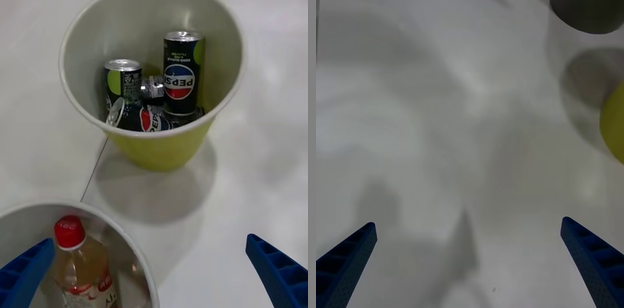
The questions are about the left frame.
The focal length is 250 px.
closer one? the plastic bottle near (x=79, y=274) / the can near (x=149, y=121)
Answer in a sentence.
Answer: Of the plastic bottle near (x=79, y=274) and the can near (x=149, y=121), the shallower in depth is the plastic bottle.
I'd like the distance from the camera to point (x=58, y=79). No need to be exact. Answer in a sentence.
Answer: From the viewpoint of this photo, point (x=58, y=79) is 55 cm away.
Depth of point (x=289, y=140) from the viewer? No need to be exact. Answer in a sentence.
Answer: The distance from the camera to point (x=289, y=140) comes out to 48 cm.
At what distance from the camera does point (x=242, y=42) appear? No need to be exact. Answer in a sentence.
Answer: From the look of it, point (x=242, y=42) is 28 cm from the camera.
